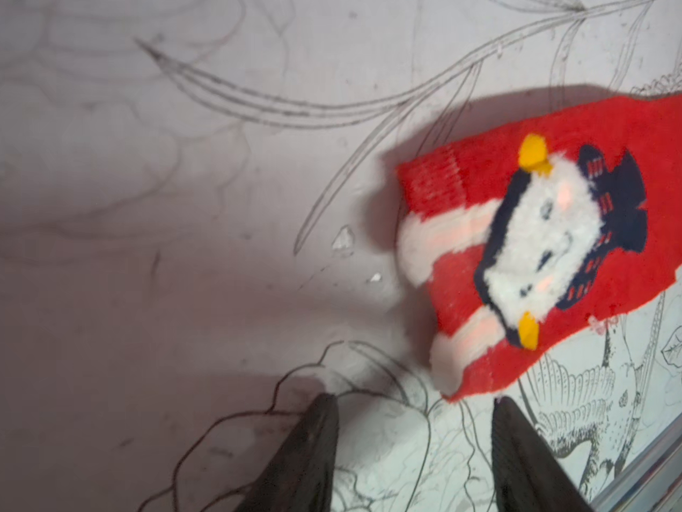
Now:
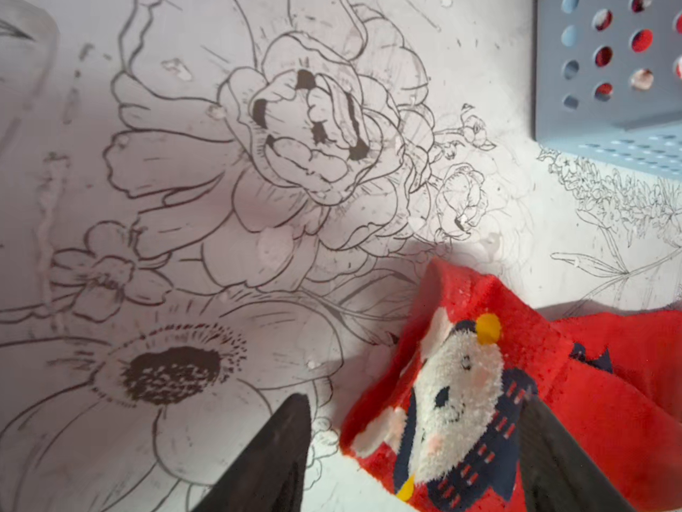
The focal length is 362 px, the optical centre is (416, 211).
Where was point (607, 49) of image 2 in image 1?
out of view
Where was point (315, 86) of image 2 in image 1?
out of view
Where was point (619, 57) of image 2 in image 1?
out of view
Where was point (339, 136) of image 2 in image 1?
out of view
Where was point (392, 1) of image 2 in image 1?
out of view
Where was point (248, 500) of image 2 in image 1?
on the gripper
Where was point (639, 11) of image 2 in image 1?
out of view
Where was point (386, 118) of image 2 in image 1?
out of view
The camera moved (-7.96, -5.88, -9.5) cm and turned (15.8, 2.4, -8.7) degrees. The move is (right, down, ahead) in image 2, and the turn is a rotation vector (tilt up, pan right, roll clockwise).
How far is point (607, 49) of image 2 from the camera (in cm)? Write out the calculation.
Same point in image 1: out of view, so can't triangulate
Depth by eye ≈ 15.7 cm
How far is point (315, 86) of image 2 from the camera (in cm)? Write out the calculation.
Same point in image 1: out of view, so can't triangulate
Depth by eye ≈ 12.6 cm
